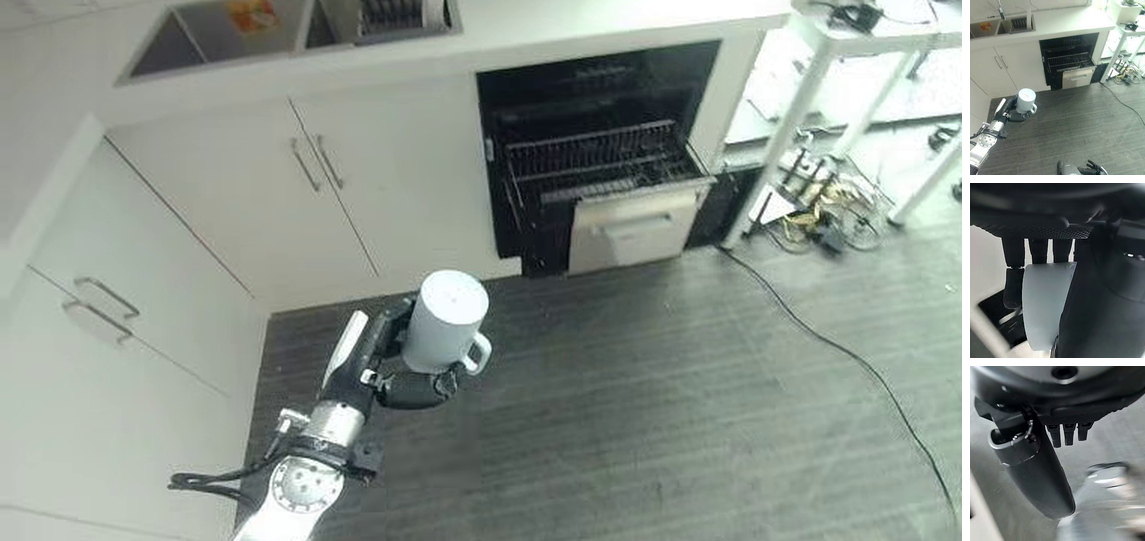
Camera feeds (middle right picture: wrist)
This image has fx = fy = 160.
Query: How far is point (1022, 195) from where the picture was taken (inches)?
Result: 2.0
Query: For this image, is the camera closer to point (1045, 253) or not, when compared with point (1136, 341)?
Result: No
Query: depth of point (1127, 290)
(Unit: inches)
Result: 2.5
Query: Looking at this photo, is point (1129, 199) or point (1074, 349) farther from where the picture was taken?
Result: point (1074, 349)
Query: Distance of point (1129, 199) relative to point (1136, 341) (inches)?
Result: 2.5
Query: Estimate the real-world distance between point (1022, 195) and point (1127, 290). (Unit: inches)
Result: 2.1
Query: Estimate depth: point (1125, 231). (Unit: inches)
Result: 2.3
